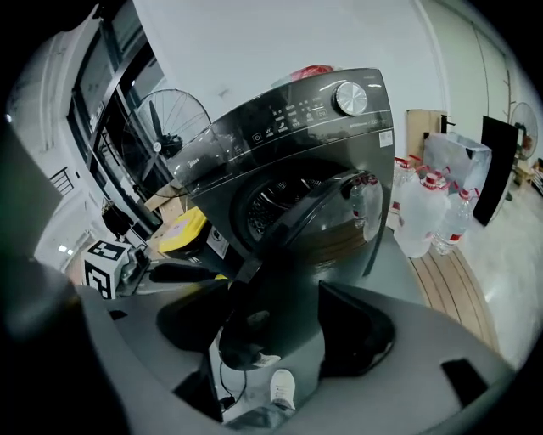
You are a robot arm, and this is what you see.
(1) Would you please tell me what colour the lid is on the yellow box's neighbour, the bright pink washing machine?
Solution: The washing machine is dark grey, not pink.
(2) distance camera the fan at (173, 115)
Solution: 58.5 cm
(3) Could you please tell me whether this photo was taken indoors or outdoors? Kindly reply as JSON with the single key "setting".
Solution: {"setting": "indoors"}
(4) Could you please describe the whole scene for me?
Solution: A dark front-loading washing machine with its round door open stands against a pale wall, seen past the black jaws of a gripper. Clear plastic bottles with red caps stand to its right, while a yellow and black box and a box with a black and white marker pattern are to its left. A large fan is visible behind the machine on the left, near dark-framed windows.
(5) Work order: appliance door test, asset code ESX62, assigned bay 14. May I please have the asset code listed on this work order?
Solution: The asset code is ESX62.
